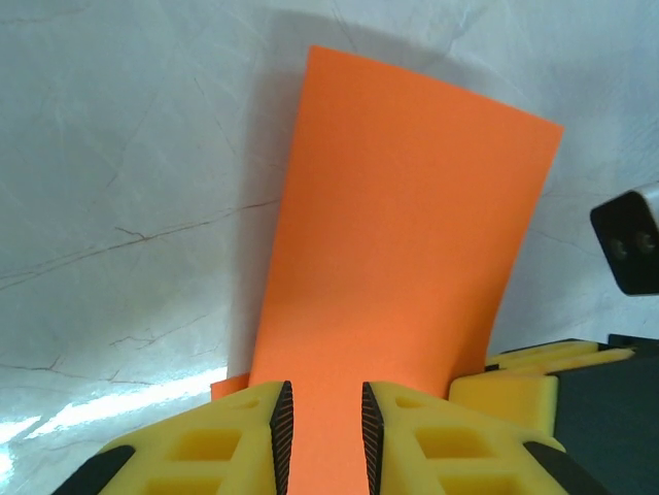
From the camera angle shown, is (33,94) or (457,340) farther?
(457,340)

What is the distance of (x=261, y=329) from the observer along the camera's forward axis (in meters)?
0.13

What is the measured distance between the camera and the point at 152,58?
102mm

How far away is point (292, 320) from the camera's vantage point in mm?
128

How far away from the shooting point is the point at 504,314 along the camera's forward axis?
205 mm

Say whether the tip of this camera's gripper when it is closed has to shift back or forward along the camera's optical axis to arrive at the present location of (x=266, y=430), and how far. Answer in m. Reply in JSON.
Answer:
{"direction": "back", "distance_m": 0.025}

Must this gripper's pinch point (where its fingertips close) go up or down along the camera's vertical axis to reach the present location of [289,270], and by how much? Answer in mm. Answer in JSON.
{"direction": "up", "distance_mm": 28}

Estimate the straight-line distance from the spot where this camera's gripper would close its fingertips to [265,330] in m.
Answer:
0.04

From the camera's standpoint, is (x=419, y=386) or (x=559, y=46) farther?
(x=559, y=46)

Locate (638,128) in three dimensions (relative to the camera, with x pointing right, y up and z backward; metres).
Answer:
(0.198, 0.076, -0.251)

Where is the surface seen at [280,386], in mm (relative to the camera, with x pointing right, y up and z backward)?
(-9, -29, -85)

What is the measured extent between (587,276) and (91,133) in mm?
270

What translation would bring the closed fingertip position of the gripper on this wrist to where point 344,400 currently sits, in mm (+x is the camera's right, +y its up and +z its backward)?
(6, -17, -47)

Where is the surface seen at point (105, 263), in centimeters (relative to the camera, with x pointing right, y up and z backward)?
(-5.6, -0.4, -10.4)

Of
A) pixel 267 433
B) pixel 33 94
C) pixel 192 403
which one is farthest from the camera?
pixel 192 403

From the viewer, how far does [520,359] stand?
0.550ft

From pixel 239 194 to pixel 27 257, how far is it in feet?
0.18

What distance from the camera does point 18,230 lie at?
9.3cm

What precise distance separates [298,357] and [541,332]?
0.17 metres

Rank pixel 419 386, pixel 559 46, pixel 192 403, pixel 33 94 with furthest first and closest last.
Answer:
pixel 559 46 → pixel 419 386 → pixel 192 403 → pixel 33 94

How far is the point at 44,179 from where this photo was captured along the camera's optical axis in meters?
0.09

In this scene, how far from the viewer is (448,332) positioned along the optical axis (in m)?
0.15

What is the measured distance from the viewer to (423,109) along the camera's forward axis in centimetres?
13.1

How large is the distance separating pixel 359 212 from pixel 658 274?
127 millimetres

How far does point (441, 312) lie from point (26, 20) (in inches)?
5.72

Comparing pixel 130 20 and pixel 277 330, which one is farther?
pixel 277 330

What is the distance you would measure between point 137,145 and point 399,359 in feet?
0.36
